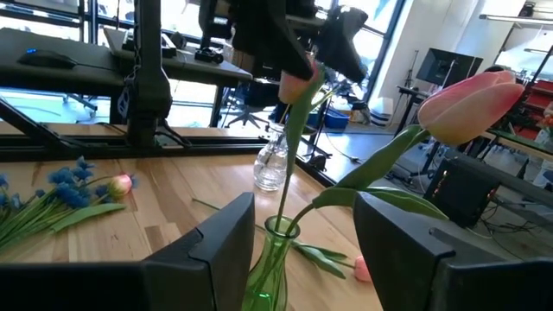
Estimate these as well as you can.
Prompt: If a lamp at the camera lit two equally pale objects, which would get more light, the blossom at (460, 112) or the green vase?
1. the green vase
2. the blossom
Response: 2

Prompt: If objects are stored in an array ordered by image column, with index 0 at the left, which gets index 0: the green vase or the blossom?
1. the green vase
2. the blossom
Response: 1

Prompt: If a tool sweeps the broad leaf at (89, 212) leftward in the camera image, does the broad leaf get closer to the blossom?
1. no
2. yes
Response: 1

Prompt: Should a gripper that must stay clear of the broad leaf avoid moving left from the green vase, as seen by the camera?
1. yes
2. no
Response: 1

